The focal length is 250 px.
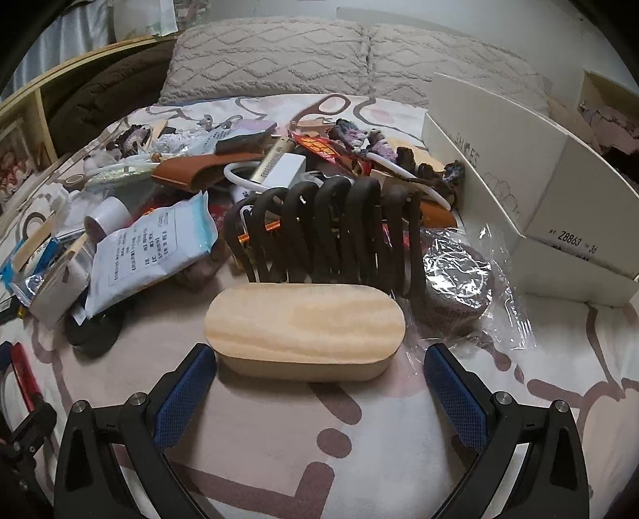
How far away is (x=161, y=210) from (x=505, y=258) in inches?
8.74

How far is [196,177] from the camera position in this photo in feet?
0.47

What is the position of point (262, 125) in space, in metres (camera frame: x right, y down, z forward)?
(-0.067, -0.169, 0.236)

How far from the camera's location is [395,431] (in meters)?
0.08

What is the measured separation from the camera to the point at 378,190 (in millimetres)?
97

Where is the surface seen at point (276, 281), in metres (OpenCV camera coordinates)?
(-0.022, 0.003, 0.120)

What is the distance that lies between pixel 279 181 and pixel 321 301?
9.8 centimetres

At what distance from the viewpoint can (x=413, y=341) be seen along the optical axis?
112mm

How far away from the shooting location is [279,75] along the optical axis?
0.50m

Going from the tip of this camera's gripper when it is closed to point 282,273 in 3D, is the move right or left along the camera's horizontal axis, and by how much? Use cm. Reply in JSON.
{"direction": "left", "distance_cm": 2.0}

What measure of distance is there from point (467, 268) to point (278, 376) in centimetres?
10.6

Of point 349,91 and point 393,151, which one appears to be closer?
point 393,151

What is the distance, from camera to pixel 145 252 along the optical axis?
0.11 metres

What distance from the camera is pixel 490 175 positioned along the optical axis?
0.14 metres

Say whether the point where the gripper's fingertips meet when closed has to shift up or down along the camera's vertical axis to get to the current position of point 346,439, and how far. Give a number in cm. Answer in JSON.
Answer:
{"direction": "down", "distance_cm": 3.0}

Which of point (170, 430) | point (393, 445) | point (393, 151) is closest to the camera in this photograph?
point (170, 430)

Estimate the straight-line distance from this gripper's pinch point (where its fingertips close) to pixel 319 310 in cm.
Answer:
3.8

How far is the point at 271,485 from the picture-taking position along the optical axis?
0.07 metres

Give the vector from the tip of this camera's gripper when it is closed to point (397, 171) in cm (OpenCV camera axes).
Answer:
(5.1, -10.7, 2.3)

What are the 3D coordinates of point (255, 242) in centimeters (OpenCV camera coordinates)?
(-3.1, -1.5, 11.1)

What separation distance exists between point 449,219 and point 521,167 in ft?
0.22

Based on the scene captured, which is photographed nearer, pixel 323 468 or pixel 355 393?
pixel 323 468

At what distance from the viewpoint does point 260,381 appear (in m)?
0.10

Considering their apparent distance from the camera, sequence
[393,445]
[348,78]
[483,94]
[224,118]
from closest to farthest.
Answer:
[393,445] → [483,94] → [224,118] → [348,78]

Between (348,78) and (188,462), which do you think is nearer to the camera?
(188,462)

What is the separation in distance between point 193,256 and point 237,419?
0.08 metres

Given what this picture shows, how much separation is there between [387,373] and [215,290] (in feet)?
0.34
